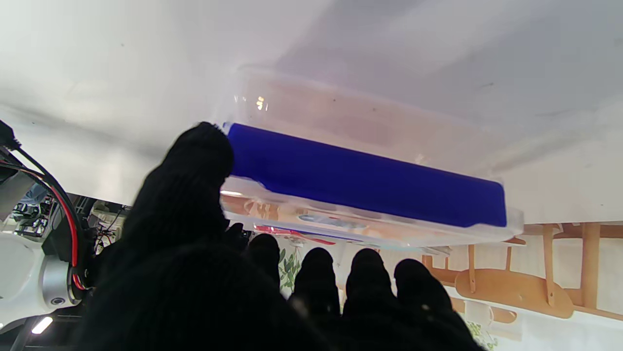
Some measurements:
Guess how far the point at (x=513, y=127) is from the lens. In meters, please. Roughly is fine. 0.18m
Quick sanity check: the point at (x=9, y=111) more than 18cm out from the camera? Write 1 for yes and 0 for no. 1
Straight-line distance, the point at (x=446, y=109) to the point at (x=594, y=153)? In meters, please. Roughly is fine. 0.13m
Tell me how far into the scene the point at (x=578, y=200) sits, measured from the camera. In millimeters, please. 279mm
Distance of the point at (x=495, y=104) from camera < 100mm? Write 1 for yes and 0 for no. 0
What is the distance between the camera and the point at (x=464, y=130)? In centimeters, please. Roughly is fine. 19cm
